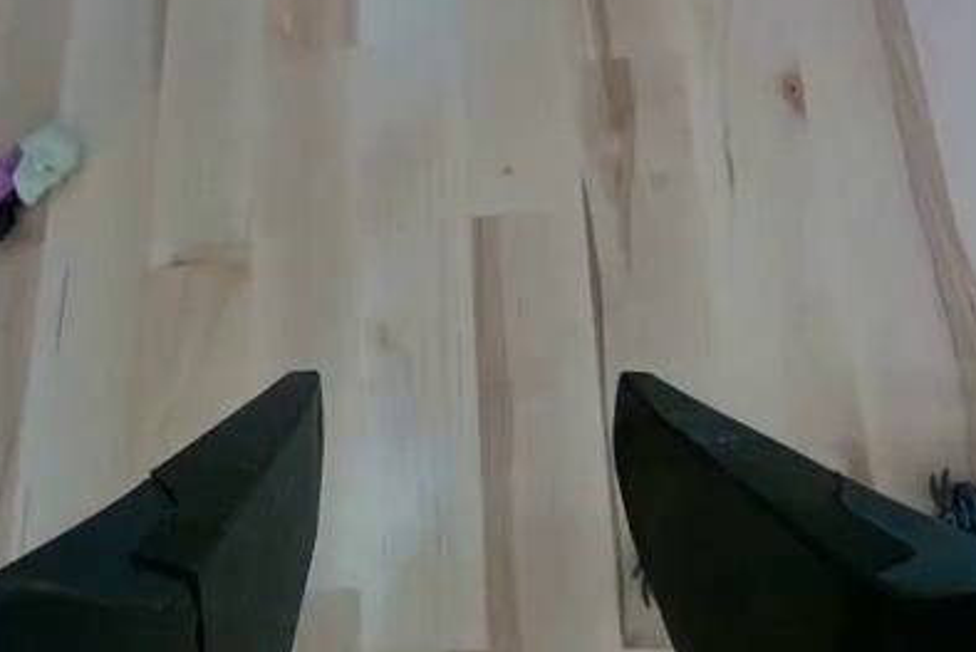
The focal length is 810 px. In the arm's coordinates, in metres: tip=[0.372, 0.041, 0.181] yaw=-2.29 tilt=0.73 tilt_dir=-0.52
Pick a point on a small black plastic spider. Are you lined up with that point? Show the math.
Small black plastic spider: pixel (964, 502)
Where the gripper would land if lowered straight down: (527, 513)
Error right in the picture ≈ 0.140 m
Error up in the picture ≈ 0.002 m
Picture right, in the arm's axes = (cos(yaw), sin(yaw)) = (cos(-2.29), sin(-2.29)) = (-0.659, -0.752)
Picture up, in the arm's axes = (-sin(yaw), cos(yaw)) = (0.752, -0.659)
Move = error right × picture right + error up × picture up = 0.140 × (-0.659, -0.752) + 0.002 × (0.752, -0.659) = (-0.091, -0.107) m
Goal = tip + move = (0.372, 0.041) + (-0.091, -0.107) = (0.281, -0.066) m
Length of the move = √((-0.091)² + (-0.107)²) = 0.140 m
Lined up (within 0.02 m)? 0.140 ≥ 0.02, so no
